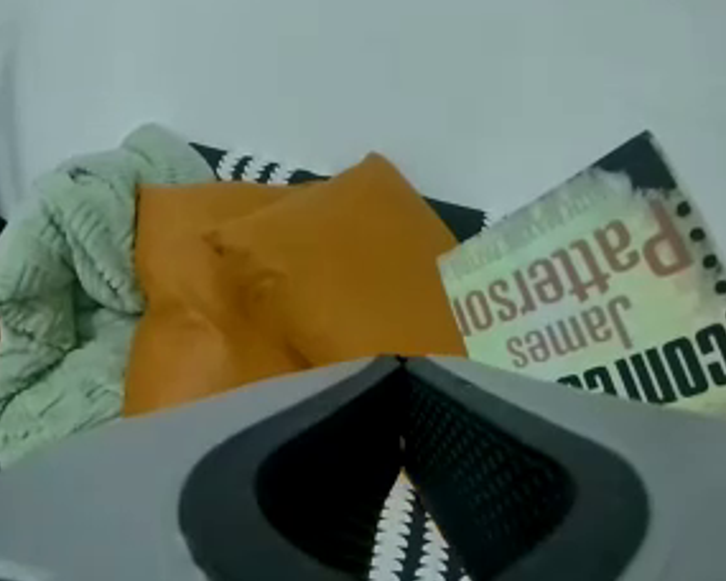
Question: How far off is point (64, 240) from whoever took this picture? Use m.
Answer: Approximately 0.558 m.

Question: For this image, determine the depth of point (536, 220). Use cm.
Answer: Approximately 22.6 cm.

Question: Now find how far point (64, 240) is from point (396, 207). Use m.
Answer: Approximately 0.550 m.

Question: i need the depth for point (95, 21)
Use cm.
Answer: Approximately 75.0 cm.

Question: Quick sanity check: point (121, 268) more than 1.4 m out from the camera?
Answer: No.

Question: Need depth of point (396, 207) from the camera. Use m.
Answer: Approximately 0.623 m.

